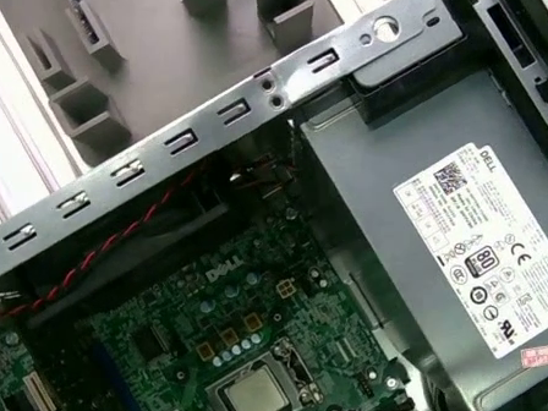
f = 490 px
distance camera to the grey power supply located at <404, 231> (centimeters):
18.6
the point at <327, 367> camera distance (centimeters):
31.7
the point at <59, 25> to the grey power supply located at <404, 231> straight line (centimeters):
30.5
